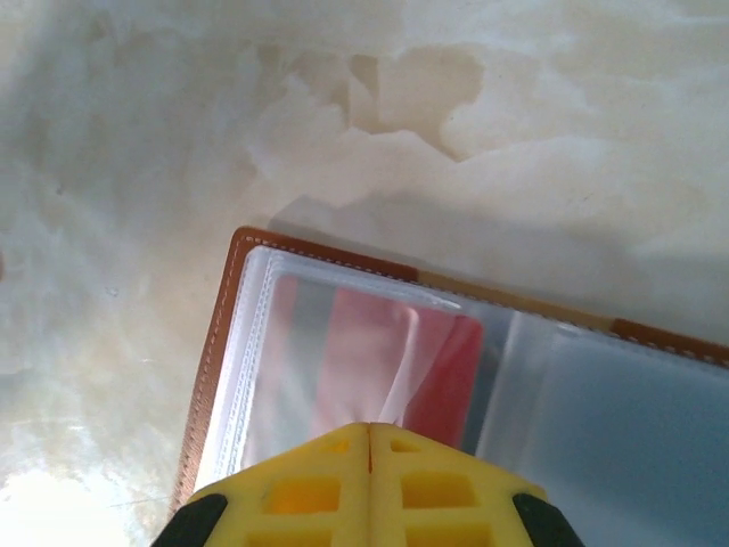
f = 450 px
> Estimate the camera's range to the red card near [423, 368]. A rough figure will do.
About 10 centimetres.
> Is pixel [711, 498] nearer than 7 centimetres to the camera or not?
No
> Would you say pixel [345, 193] lies more than 8 centimetres from where the camera is?
Yes
> What distance separates pixel [18, 301] from the camera? A rough figure will do.
Close to 19 centimetres.
> Which is closer to the camera if you compare pixel [338, 99] and pixel [638, 218]?
Pixel [638, 218] sits closer.
